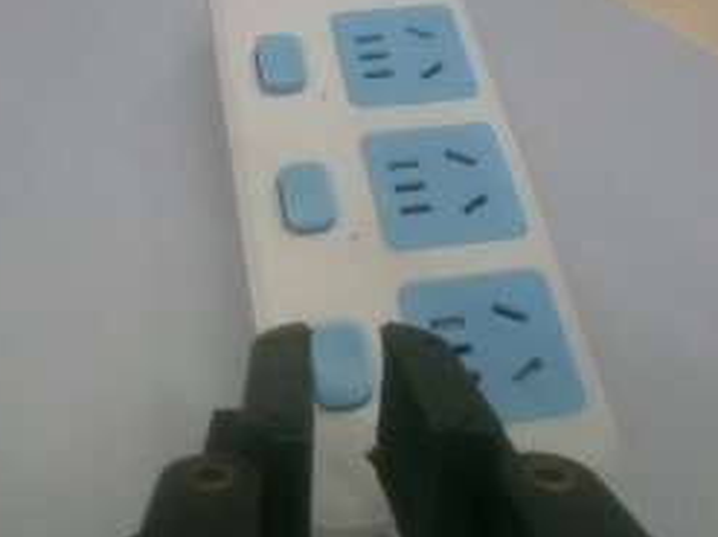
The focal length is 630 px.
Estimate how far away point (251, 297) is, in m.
0.142
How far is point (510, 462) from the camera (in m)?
0.075
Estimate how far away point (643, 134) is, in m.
0.200
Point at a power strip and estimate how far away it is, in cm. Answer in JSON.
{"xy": [396, 236], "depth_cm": 14.7}
